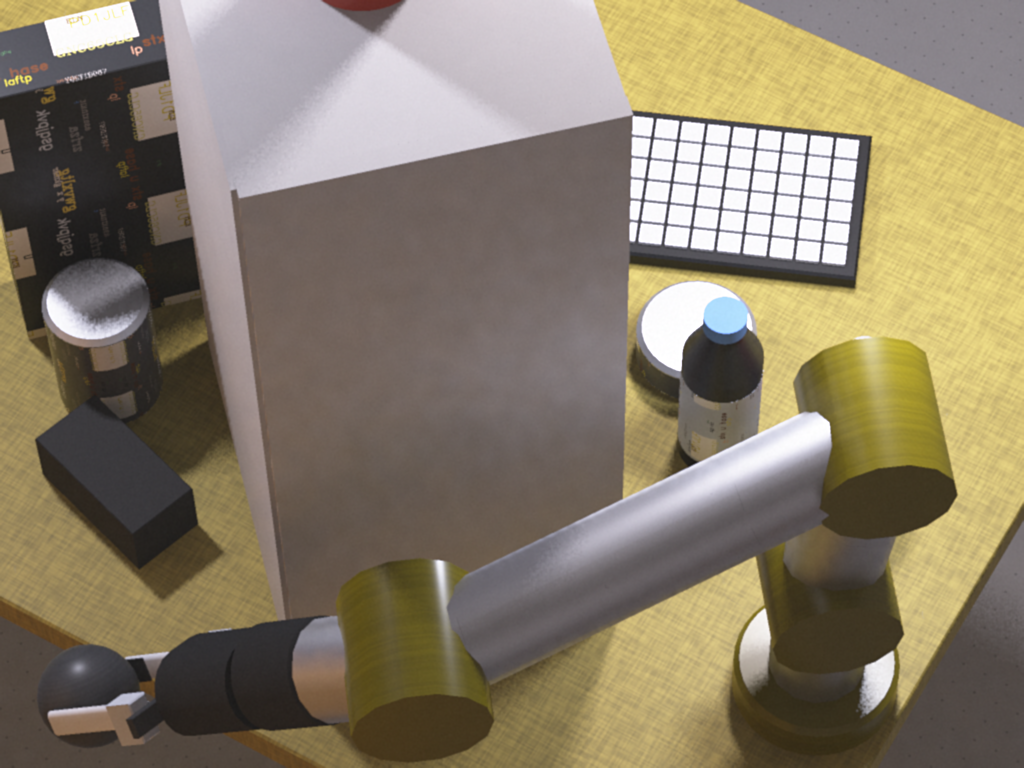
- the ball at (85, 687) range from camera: 7.8 ft
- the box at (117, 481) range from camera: 8.4 ft
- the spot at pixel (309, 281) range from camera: 7.0 ft
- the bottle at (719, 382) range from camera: 8.2 ft
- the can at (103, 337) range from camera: 8.3 ft
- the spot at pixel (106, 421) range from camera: 8.4 ft
